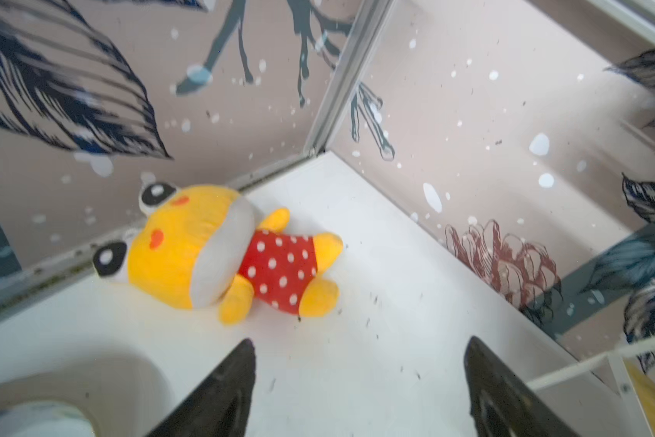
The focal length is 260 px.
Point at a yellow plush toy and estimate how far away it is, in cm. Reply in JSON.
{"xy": [199, 257], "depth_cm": 21.8}
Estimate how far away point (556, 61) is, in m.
0.391
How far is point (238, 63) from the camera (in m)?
0.312
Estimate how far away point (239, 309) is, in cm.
23.6
